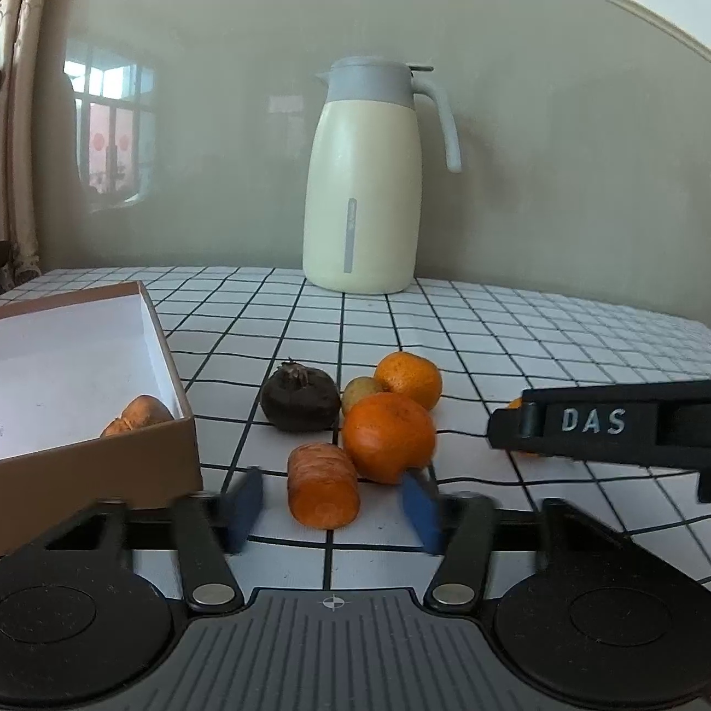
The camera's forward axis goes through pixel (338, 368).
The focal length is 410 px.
position of the cream thermos jug wrt camera, x right, y down, z forward, units cm?
(3.3, -20.3, 38.6)

